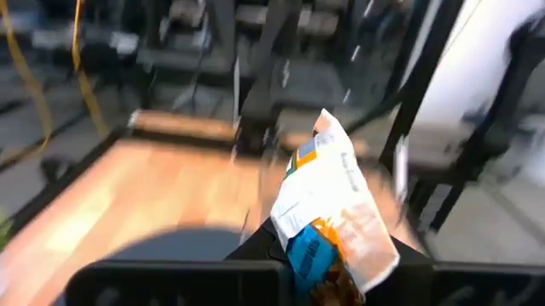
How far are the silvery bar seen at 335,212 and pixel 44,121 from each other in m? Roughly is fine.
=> approximately 3.0 m
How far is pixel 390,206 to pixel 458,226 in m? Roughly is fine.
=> approximately 1.6 m
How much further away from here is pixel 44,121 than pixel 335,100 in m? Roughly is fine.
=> approximately 1.3 m
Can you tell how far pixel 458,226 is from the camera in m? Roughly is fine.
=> approximately 1.9 m
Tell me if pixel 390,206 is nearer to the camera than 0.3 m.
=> no
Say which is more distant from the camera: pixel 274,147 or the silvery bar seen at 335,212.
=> pixel 274,147
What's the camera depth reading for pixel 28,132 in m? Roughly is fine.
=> approximately 2.1 m
